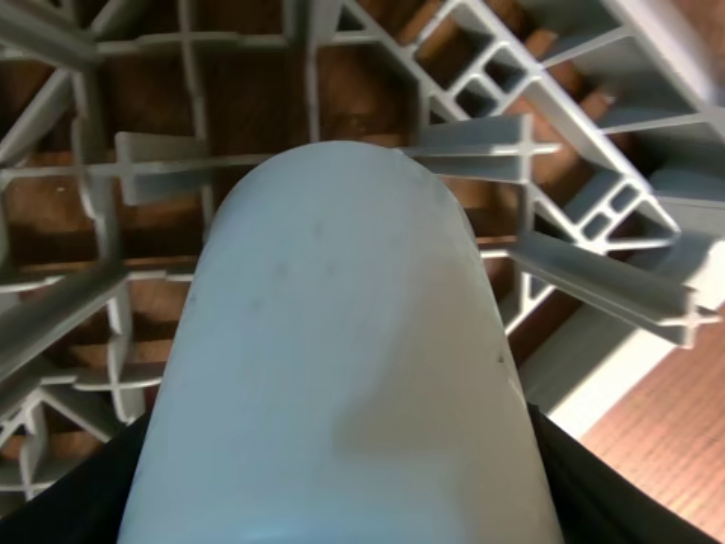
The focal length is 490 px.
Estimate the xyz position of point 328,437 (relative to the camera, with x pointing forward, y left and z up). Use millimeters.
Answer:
(62, 4, -21)

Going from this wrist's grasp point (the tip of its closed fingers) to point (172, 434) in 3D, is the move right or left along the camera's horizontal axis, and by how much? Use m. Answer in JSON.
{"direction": "left", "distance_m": 0.020}

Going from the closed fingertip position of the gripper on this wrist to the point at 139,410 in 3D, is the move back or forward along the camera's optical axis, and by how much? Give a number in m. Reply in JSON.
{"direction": "forward", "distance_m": 0.081}

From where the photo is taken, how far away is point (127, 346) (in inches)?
6.73

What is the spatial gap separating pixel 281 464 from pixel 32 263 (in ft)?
0.53

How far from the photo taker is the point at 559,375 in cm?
19.3

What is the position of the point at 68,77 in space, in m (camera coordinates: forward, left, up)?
(0.149, 0.094, 0.062)

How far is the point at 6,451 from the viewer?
0.578 feet

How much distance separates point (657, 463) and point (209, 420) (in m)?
0.24

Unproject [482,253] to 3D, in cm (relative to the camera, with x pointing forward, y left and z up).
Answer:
(18.4, -4.4, 0.7)

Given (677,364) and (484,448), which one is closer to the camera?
(484,448)

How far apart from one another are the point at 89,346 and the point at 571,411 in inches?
7.25

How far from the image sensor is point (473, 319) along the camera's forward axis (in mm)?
83

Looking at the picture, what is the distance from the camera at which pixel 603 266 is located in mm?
137

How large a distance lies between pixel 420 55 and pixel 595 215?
87mm

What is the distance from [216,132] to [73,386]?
0.344 feet

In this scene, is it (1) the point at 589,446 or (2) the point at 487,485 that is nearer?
(2) the point at 487,485

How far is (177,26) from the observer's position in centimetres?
16.1

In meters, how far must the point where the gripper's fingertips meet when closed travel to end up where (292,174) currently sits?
0.05

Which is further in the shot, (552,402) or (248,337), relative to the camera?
(552,402)

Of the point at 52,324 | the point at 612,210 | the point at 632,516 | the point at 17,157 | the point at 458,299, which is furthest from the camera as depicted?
the point at 612,210

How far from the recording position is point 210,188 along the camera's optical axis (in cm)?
16.5

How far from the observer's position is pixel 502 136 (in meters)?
0.10

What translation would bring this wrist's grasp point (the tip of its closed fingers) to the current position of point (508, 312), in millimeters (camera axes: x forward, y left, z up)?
(99, -63, 19)

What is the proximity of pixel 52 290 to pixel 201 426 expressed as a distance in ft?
0.29

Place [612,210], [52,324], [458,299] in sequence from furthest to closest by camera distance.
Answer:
[612,210] → [52,324] → [458,299]

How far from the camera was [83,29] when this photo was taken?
149 millimetres
